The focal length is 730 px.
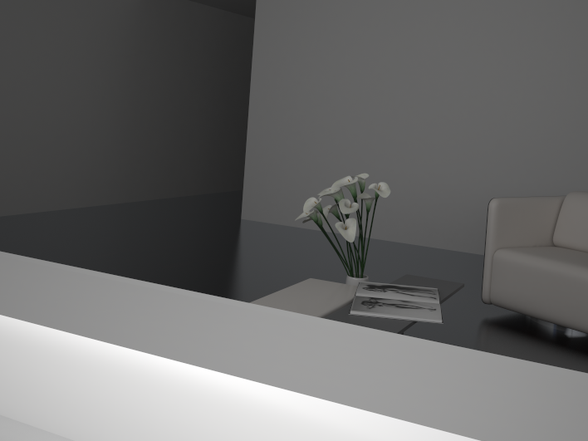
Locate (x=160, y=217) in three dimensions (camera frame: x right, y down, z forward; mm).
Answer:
(-1246, -41, 6995)

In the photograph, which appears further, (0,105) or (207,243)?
(0,105)

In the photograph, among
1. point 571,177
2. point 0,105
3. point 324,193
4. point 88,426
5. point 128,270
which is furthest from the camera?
point 0,105

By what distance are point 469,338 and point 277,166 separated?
3555mm

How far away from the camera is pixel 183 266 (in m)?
4.97

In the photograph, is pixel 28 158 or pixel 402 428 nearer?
pixel 402 428

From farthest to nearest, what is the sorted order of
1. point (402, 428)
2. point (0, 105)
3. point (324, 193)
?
1. point (0, 105)
2. point (324, 193)
3. point (402, 428)

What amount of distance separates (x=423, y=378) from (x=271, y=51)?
6682 millimetres

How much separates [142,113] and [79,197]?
3.84 feet

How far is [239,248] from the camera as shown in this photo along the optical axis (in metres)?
5.69

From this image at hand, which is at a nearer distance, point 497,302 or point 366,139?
point 497,302

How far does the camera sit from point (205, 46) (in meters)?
8.59

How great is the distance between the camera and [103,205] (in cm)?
751

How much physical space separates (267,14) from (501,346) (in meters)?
4.32

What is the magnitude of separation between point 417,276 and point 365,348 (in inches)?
125

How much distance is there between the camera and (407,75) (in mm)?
6222

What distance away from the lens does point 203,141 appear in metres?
8.84

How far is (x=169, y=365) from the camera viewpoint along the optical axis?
1.32ft

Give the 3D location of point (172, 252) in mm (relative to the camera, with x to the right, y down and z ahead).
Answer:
(-869, 223, 5383)

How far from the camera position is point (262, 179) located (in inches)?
277

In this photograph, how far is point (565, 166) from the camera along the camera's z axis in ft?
18.6

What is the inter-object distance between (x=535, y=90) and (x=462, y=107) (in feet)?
2.03

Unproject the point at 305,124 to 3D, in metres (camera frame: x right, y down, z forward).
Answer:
(0.10, -0.89, 6.76)
